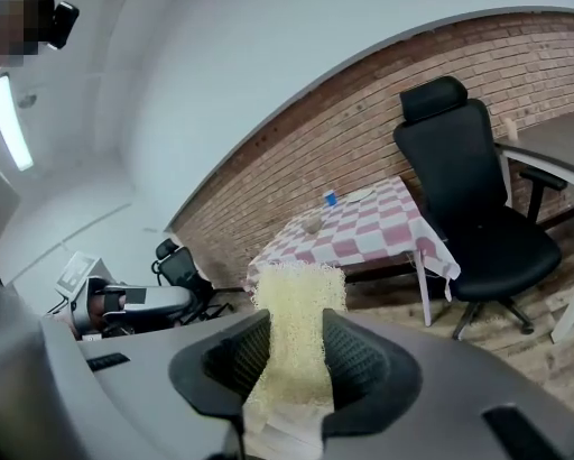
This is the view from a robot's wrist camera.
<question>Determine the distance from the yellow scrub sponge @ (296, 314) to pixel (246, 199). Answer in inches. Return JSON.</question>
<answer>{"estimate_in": 60.1}</answer>
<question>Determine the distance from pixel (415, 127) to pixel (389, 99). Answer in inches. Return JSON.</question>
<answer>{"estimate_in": 10.6}</answer>
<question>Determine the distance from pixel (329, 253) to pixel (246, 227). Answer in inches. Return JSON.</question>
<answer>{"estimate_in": 49.7}</answer>
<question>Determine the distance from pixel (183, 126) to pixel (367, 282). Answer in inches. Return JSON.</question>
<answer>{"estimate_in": 85.5}</answer>
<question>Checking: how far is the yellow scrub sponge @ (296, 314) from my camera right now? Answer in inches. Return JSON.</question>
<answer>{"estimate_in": 4.4}</answer>
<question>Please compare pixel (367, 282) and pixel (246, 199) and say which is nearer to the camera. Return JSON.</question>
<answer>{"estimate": "pixel (367, 282)"}</answer>
